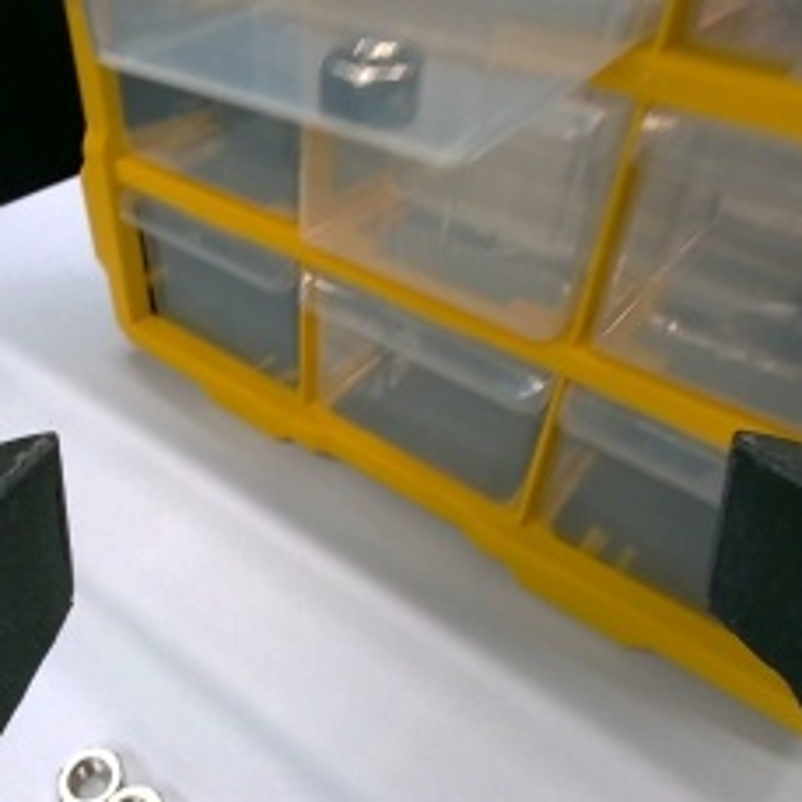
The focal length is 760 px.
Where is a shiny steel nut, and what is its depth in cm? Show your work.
Location: (92, 772)
Edge pixels: (61, 782), (120, 782)
Span in pixels = 120 - 61 = 59 px
True span: about 2.0 cm
Depth = focal length * true span / span in pixels = 760 * 2.0 / 59 = 25.8 cm
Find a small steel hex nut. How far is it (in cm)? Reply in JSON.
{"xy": [369, 64], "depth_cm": 15.2}
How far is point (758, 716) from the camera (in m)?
0.285
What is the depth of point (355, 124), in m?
0.158
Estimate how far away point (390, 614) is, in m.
0.318
